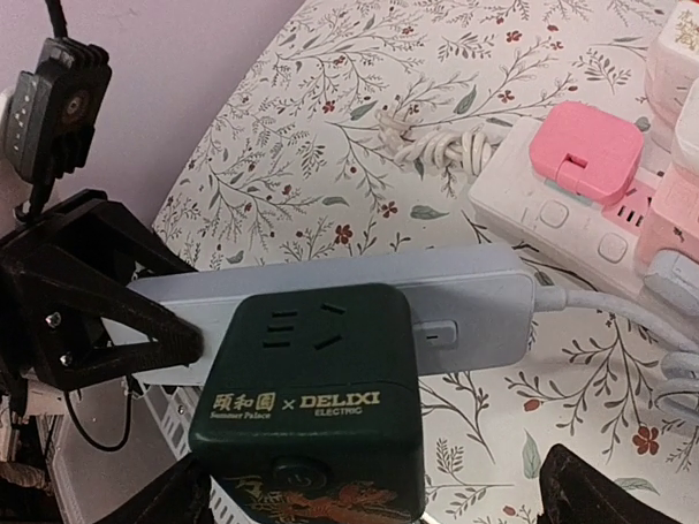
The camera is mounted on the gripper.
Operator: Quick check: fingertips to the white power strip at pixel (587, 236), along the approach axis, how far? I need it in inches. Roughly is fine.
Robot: 5
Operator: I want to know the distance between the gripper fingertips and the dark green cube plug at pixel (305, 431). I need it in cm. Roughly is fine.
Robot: 3
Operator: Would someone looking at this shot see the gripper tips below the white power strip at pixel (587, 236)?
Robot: yes
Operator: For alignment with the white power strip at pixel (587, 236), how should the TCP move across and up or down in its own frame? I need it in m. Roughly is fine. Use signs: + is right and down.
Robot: (+0.13, -0.02)
